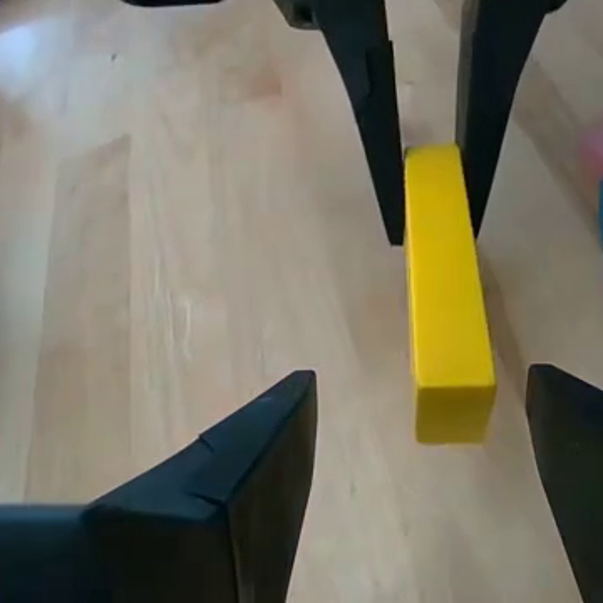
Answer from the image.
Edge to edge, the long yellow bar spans 0.014 metres.
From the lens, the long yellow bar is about 0.106 metres away.
